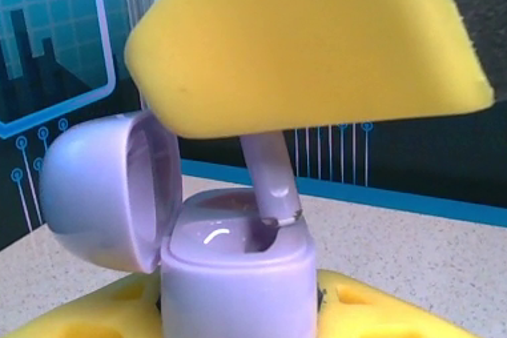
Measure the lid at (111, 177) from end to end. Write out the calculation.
Real size ≈ 1.9 cm
Endpoints: (111, 117), (111, 268)
Size in the image = 268 - 117 = 151 px
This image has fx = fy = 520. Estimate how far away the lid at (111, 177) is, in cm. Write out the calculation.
Depth = focal length × real size / size in the image = 520 × 1.9 / 151 = 6.5 cm
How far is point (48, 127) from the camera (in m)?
0.727
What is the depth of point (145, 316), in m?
0.072
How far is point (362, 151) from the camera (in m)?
0.758
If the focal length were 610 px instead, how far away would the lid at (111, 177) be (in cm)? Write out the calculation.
Depth = focal length × real size / size in the image = 610 × 1.9 / 151 = 7.7 cm
